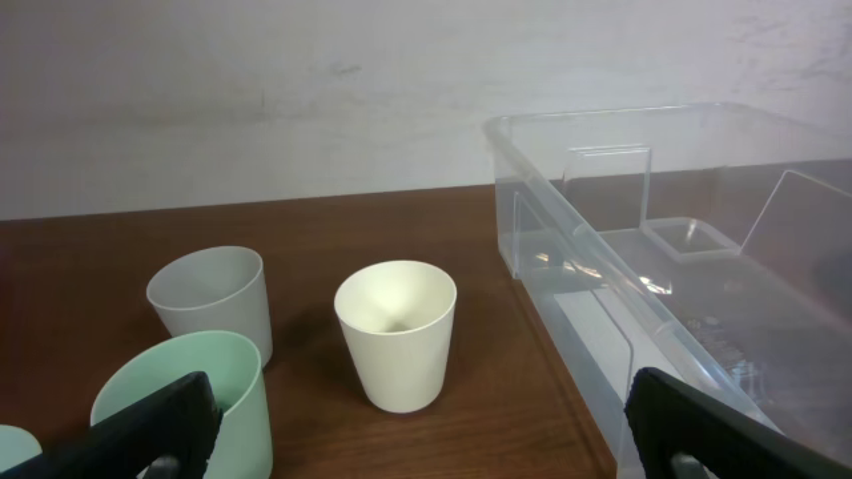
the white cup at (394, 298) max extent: 0.10 m
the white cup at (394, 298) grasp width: 0.06 m
